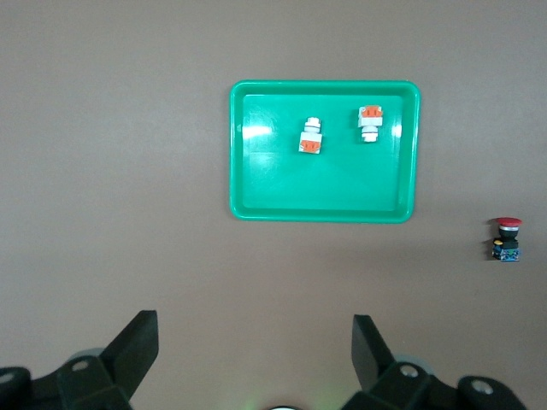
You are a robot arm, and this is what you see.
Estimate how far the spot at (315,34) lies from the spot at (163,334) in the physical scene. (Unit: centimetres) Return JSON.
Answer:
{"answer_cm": 66.0}
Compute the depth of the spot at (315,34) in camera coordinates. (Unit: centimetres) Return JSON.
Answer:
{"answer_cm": 59.2}
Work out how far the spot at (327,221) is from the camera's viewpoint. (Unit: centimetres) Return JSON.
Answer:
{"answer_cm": 63.7}
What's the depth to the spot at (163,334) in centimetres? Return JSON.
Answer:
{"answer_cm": 68.8}
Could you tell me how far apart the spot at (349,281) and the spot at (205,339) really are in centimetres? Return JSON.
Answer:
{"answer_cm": 32.1}
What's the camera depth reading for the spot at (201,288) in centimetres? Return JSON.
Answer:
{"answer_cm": 67.1}
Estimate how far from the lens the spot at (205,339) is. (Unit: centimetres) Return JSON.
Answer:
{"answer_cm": 68.6}
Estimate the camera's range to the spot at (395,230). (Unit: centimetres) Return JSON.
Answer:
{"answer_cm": 63.6}
